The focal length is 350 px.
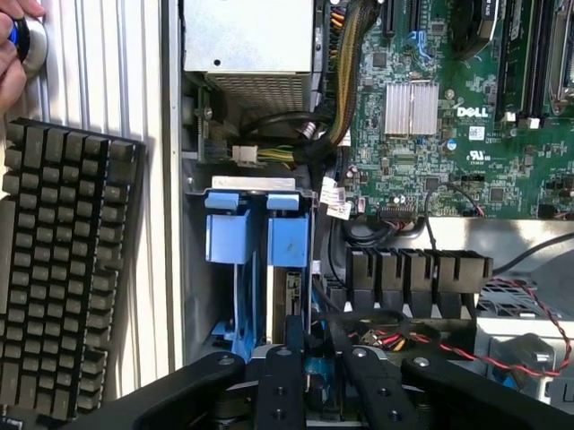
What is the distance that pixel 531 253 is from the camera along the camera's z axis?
31.3 cm

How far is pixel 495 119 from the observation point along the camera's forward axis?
0.306 m

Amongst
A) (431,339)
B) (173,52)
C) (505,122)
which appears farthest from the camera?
(505,122)

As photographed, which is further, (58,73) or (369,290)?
(58,73)

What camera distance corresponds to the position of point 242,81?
186 millimetres

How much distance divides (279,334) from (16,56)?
1.111 ft

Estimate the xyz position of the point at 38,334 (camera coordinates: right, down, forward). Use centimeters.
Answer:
(-24.7, 11.5, 34.6)

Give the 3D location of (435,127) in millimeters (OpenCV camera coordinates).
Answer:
(127, -78, 299)

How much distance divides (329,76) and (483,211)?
0.605ft

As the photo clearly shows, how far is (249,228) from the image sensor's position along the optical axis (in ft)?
0.654

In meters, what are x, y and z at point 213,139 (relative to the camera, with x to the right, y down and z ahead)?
(-0.046, -0.050, 0.223)

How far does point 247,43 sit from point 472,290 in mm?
219

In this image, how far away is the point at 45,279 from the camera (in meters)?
0.338

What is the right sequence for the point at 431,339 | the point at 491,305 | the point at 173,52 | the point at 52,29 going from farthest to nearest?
the point at 52,29, the point at 491,305, the point at 431,339, the point at 173,52

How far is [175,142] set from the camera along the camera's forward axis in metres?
0.174

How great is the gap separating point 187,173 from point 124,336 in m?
0.272

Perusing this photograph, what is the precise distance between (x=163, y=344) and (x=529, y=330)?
13.32 inches

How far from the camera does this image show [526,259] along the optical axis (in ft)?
1.034

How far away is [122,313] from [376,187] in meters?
0.288

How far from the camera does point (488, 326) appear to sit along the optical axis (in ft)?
0.818

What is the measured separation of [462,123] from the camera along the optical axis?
0.309m

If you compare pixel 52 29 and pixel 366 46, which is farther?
pixel 52 29
